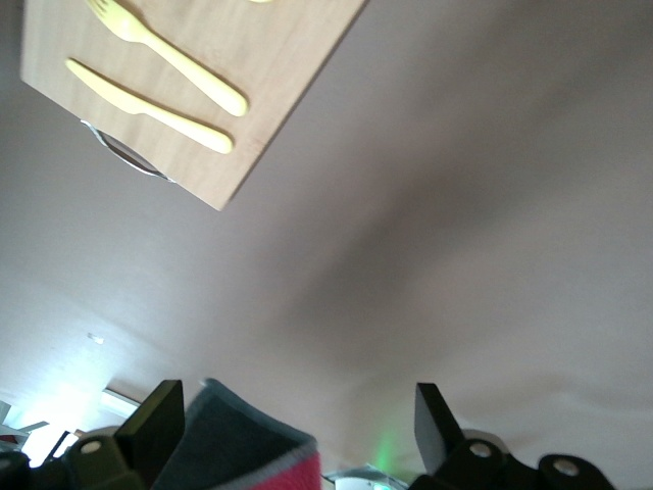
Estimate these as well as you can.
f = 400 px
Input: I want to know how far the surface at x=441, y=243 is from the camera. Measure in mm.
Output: 441 mm
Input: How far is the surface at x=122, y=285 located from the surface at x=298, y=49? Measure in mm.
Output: 488 mm
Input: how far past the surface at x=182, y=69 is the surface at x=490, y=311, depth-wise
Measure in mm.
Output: 135 mm
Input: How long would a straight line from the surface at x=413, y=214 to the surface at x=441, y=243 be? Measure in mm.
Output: 49 mm
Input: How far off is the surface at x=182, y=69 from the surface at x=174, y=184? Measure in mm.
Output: 149 mm
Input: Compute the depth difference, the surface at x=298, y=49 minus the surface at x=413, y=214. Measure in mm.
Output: -95 mm
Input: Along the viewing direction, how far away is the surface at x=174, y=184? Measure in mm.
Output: 470 mm
